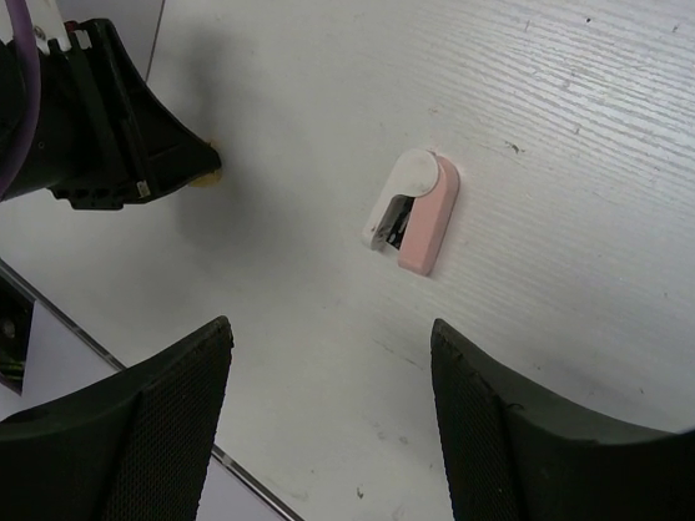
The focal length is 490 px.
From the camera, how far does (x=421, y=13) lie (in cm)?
27.9

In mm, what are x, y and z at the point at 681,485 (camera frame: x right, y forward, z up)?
(29, 41, -19)

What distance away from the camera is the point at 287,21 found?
0.324 meters

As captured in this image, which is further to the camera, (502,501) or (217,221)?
(217,221)

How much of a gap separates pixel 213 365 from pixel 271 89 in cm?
25.3

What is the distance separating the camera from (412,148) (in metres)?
0.262

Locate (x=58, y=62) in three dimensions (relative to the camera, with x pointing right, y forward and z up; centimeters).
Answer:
(-14.6, 24.7, 10.0)

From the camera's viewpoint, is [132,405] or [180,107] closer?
[132,405]

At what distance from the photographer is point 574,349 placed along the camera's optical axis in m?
0.253

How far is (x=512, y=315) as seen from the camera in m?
0.268

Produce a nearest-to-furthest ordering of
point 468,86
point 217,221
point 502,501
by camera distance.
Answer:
point 502,501 < point 468,86 < point 217,221

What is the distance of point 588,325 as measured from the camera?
24.8cm

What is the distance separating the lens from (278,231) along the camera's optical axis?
342 mm

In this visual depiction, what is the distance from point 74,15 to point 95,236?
192 mm

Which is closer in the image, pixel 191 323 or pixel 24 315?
pixel 191 323

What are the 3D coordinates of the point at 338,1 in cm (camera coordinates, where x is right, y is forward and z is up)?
(-0.5, 30.4, 16.0)

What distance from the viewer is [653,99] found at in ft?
0.745

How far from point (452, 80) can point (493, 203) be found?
0.073 metres

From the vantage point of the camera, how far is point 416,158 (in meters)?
0.261

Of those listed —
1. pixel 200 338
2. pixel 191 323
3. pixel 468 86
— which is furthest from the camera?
pixel 191 323

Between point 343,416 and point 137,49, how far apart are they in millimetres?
326

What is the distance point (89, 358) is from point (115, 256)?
11.2 centimetres

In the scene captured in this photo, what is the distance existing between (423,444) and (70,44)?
0.295 meters
